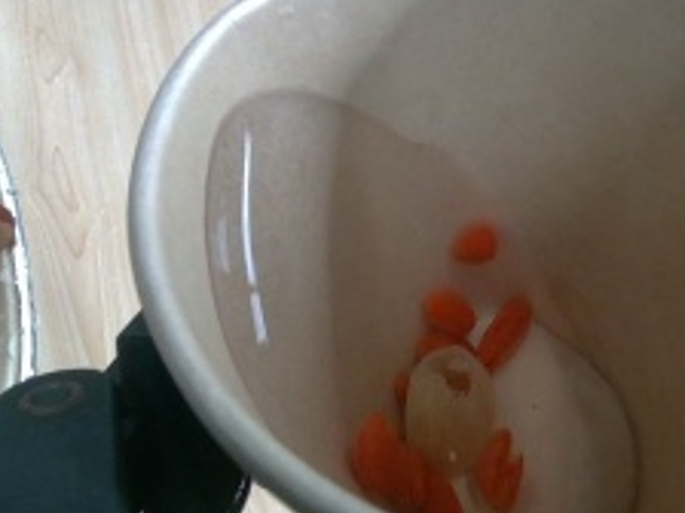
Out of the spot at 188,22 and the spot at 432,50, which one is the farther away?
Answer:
spot at 188,22
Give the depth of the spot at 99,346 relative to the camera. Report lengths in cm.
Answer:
37.2
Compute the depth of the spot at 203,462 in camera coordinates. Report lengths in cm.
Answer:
7.7
